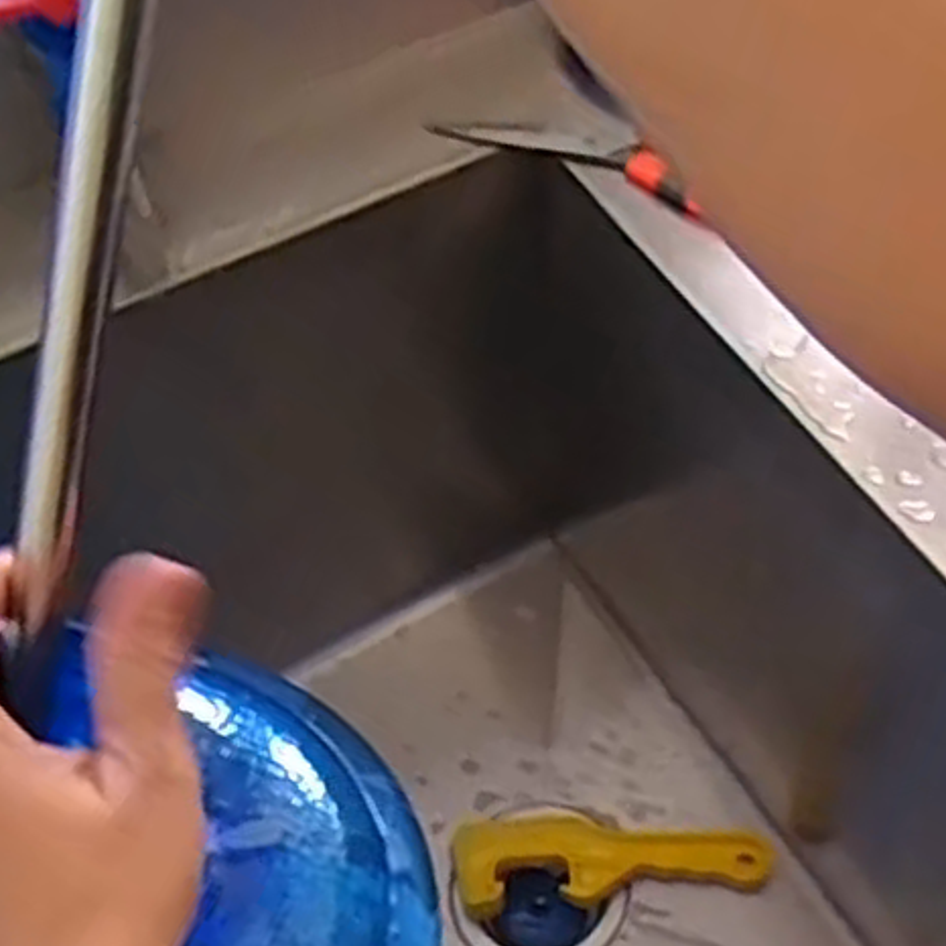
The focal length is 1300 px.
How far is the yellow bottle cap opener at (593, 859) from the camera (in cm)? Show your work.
Edge pixels: (452, 878), (771, 843)
Real size ≈ 21.0 cm
Size in pixels = √((771 − 452)² + (878 − 843)²) = 321 px
Depth = focal length × real size / size in pixels = 1300 × 21.0 / 321 = 85.0 cm
